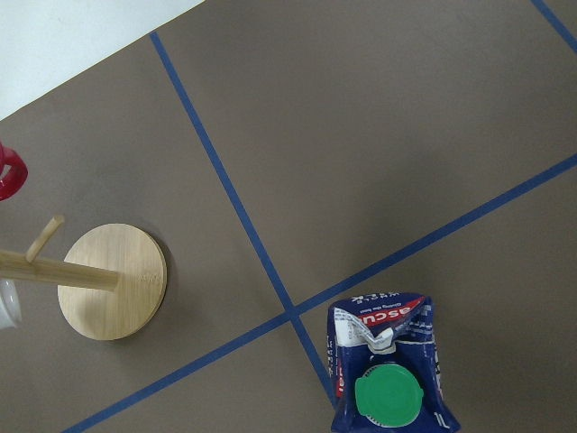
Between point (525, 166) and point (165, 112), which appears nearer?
point (525, 166)

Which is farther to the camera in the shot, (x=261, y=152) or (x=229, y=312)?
(x=261, y=152)

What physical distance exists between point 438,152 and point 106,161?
0.38m

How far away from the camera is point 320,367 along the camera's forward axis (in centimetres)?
41.4

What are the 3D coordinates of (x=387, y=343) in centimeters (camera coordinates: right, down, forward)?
(5.4, 6.8, 23.0)

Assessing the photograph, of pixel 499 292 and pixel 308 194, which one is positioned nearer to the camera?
pixel 499 292

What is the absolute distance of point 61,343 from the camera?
0.46 metres

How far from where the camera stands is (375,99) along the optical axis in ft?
1.53

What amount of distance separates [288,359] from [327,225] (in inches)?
5.61

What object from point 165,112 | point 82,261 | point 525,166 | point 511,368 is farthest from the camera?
point 165,112

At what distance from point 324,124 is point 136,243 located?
0.807ft

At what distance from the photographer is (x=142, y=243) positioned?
46.1cm

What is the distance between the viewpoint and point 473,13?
468 mm

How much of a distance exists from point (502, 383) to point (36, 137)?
0.59 meters

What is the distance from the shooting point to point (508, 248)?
0.41 meters

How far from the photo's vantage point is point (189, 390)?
430 millimetres

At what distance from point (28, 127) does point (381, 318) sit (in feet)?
1.68

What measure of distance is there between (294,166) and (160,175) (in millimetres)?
158

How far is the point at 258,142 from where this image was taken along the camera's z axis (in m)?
0.48

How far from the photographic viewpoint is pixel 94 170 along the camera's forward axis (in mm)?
505

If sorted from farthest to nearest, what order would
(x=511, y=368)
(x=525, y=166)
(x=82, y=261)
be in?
1. (x=82, y=261)
2. (x=525, y=166)
3. (x=511, y=368)

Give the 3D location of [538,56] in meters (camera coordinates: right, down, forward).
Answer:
(0.266, -0.173, 0.445)

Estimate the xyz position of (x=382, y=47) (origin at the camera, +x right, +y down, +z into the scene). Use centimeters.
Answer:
(10.7, -19.5, 47.7)
